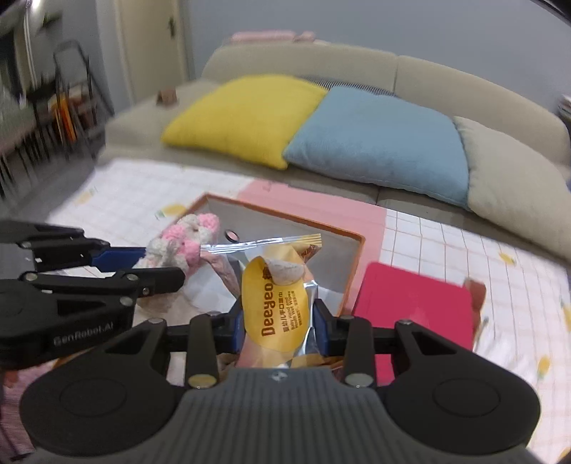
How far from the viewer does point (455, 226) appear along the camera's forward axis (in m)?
0.486

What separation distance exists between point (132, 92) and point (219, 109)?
6.758ft

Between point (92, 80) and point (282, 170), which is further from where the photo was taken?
point (92, 80)

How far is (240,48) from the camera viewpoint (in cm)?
111.9

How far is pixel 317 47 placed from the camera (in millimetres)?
991

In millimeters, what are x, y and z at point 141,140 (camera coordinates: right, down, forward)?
(-485, -351, 796)

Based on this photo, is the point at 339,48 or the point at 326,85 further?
the point at 339,48

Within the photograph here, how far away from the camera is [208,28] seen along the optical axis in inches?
47.38

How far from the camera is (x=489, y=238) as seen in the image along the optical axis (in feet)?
1.420

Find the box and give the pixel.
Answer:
(353, 257)

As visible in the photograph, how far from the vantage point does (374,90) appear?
945 mm

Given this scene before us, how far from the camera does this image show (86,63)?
5.008 ft

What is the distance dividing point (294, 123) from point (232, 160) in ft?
0.597

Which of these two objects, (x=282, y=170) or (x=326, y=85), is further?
(x=326, y=85)

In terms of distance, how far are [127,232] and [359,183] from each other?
1.663 ft

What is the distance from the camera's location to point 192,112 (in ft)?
2.259

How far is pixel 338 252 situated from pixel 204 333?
0.242 metres

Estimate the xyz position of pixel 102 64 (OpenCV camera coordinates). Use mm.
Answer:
(-1530, -1523, 1538)
